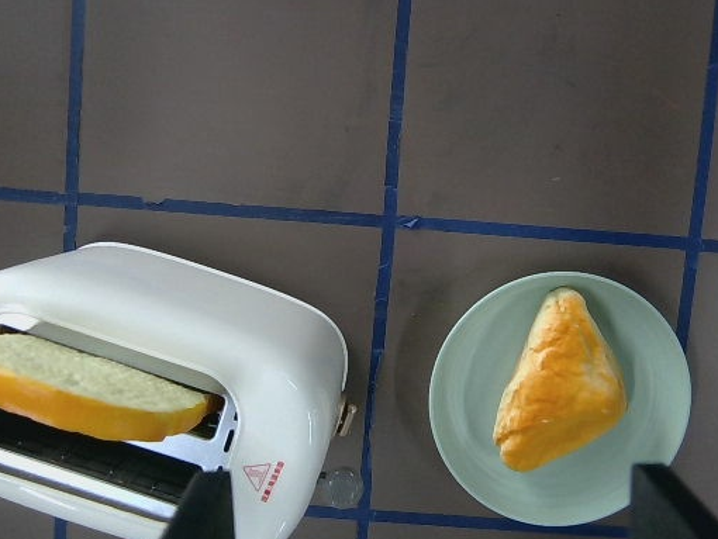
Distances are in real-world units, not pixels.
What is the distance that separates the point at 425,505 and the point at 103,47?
44.0 centimetres

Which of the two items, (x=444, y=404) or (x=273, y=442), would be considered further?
(x=444, y=404)

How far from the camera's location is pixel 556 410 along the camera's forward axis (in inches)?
18.69

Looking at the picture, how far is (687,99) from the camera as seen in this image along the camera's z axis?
48.3 centimetres

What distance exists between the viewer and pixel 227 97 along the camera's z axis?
49.5cm

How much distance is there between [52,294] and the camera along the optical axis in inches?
14.19

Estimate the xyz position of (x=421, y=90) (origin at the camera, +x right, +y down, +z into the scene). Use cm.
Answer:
(4.8, -13.6, 48.9)

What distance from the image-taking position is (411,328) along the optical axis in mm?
516

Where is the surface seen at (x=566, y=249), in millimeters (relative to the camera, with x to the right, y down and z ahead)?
(162, -15, 503)

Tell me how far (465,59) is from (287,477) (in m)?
0.322

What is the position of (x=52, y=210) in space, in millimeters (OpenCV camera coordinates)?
(-237, -46, 512)

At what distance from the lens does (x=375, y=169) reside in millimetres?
499

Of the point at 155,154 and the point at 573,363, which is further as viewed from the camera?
the point at 155,154

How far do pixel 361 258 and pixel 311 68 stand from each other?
150 millimetres

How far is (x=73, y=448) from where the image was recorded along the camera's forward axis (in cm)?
39.1

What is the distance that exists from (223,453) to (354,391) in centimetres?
17.3

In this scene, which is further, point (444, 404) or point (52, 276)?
point (444, 404)

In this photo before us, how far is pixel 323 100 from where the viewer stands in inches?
19.38

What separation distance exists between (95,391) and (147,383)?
5.0cm

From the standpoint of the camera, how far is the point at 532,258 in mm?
505

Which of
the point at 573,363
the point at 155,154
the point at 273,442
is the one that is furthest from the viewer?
the point at 155,154

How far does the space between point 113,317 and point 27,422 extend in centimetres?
9.3

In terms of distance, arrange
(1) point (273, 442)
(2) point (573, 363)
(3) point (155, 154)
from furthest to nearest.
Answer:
(3) point (155, 154) → (2) point (573, 363) → (1) point (273, 442)
